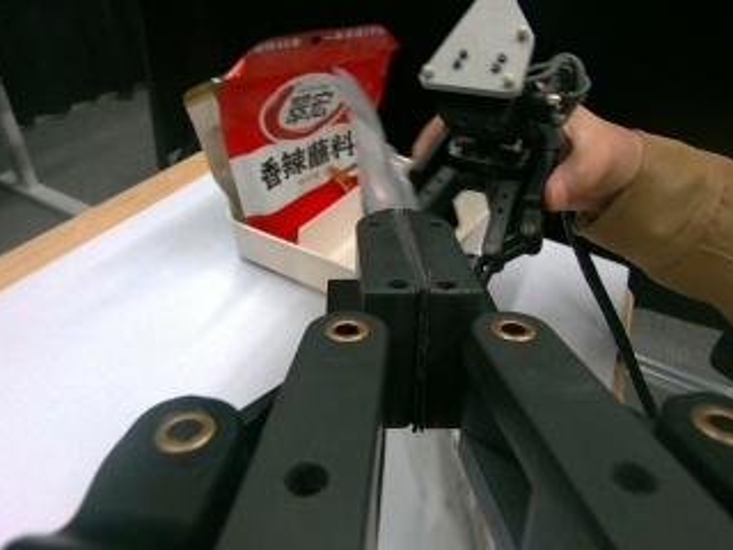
Along the viewing direction, how far away is the spot at 557,186? The z-distance from the camera to the spot at 557,186 is 286 millimetres.
Along the viewing direction, how far away is the white tray at 282,255? The z-distance from the camera to the white tray at 282,255 is 457 millimetres.
Along the viewing direction, how far away is the spot at 76,179? The z-distance from the camera to the spot at 76,179 is 1862 millimetres.
Along the viewing direction, how far away is the spot at 92,468? The z-distance from the camera to the spot at 92,468 is 319 millimetres.
